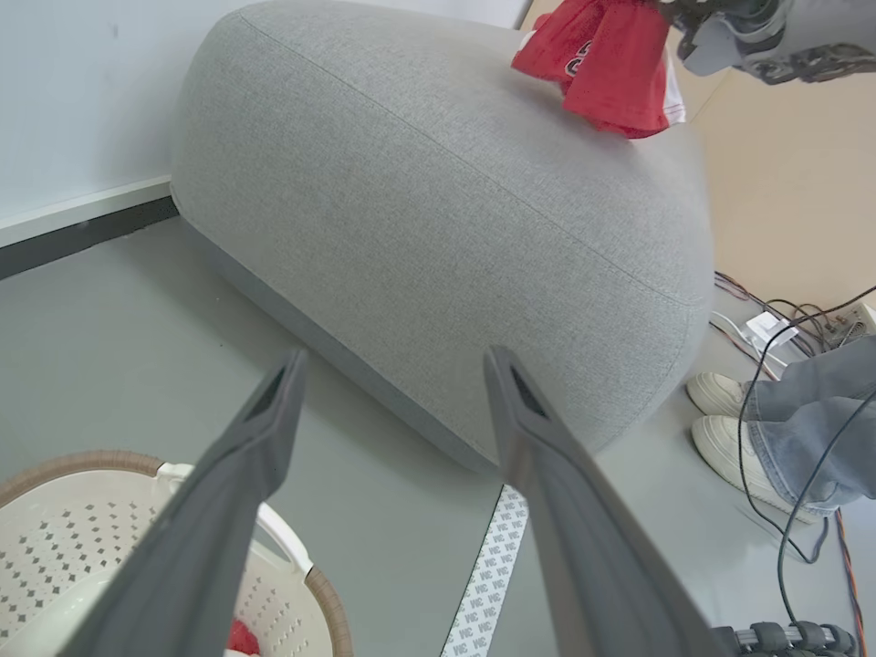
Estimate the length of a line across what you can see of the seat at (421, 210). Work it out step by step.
Actual size ≈ 53.8 cm
Opposite edges: (185, 79), (693, 360)
Size in pixels = √((693 - 185)² + (360 - 79)²) = 581 px
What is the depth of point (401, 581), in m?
0.421
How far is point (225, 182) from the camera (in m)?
0.454
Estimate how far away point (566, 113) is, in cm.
43.0
